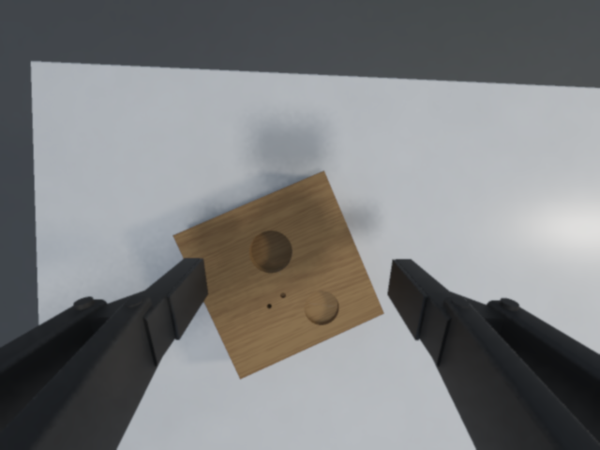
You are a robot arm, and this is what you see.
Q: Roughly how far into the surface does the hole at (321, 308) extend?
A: 6 millimeters
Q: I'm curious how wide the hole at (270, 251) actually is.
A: 35 millimeters
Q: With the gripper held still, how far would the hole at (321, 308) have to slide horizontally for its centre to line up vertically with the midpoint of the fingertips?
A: 52 millimeters
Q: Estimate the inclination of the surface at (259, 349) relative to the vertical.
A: 90°
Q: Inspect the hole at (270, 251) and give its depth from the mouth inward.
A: 11 millimeters
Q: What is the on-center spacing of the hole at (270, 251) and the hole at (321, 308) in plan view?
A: 62 millimeters
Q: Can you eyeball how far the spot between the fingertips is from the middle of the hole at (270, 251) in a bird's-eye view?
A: 18 millimeters
